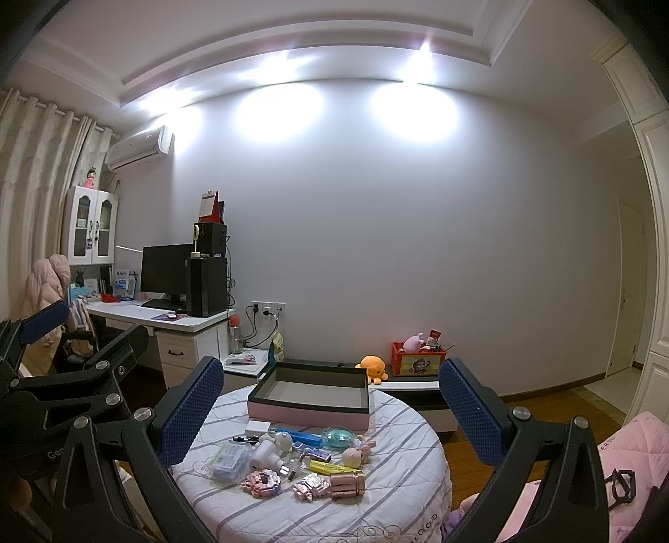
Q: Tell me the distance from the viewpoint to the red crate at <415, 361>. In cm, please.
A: 142.7 cm
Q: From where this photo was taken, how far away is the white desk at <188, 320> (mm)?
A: 1315 mm
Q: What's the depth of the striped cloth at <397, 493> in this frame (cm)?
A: 29.8 cm
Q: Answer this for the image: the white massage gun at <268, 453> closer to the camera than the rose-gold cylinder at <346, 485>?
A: Nope
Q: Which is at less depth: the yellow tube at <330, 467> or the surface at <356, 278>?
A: The yellow tube at <330, 467>
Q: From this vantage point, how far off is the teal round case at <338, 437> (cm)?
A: 43.9 cm
